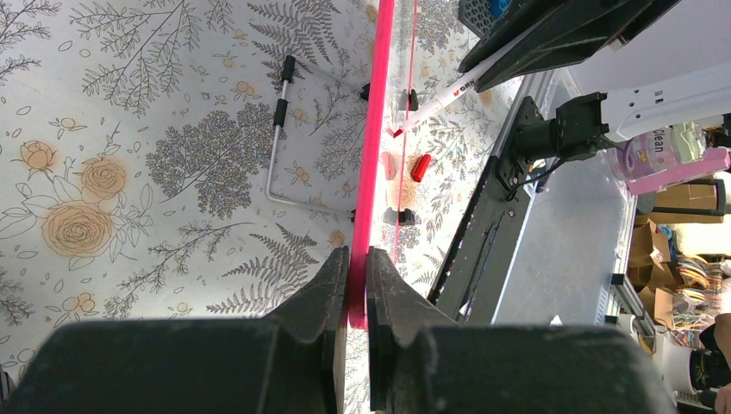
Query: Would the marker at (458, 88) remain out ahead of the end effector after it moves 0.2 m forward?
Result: No.
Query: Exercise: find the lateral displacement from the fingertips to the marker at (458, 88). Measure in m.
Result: right 0.058
